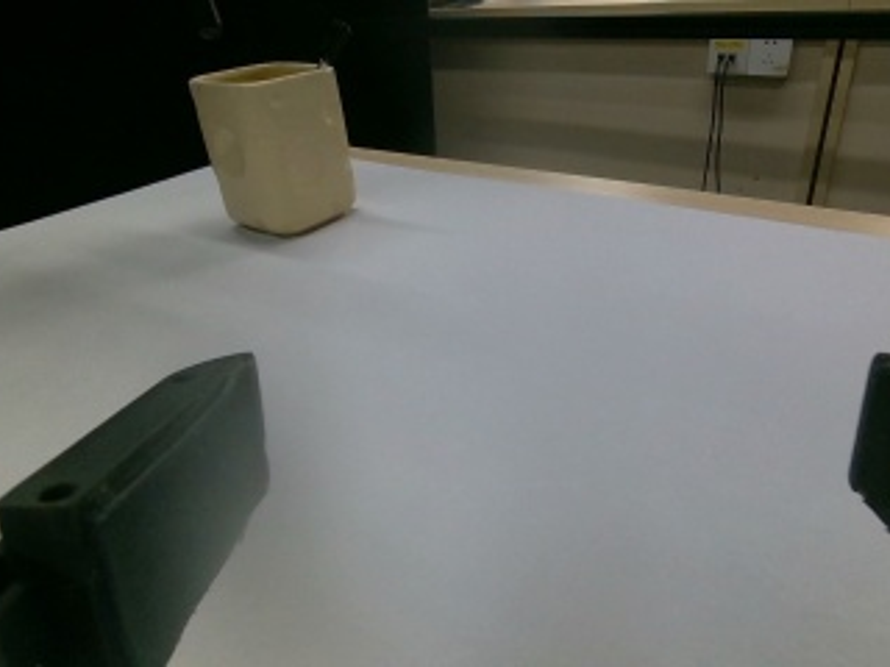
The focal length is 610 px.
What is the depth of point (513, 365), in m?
0.287
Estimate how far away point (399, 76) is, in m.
1.309
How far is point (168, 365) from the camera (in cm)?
30.6
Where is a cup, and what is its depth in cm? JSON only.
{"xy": [268, 104], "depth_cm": 39.5}
